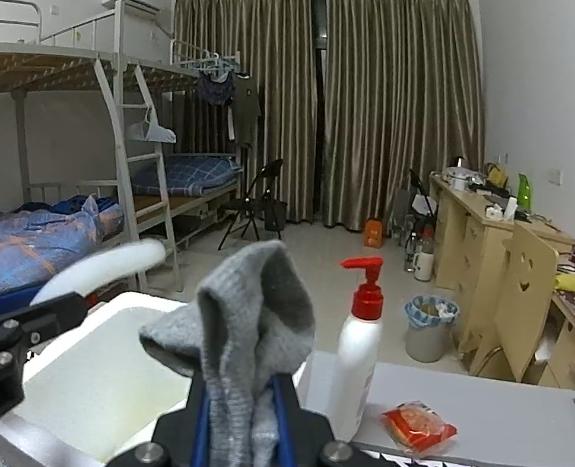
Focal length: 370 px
Input: Tell me the distance from the viewpoint to the point at (356, 138). Measure in mm. A rough figure will do. Spell it out.
Output: Three thousand five hundred thirty-seven millimetres
Input: Can you tell me which is farther away, the point at (257, 313) or the point at (118, 14)?
Output: The point at (118, 14)
Input: From where this photo was taken, how far away is the point at (492, 404)? Measure in mm. A rough figure will do. Spell it out.
Output: Three hundred eighty-six millimetres
Input: the depth at the point at (293, 311)? Measure in mm. A rough figure will do. Spell it out.
Output: One hundred twenty millimetres
Input: closest to cam between the point at (132, 302) and the point at (140, 187)?
Output: The point at (132, 302)
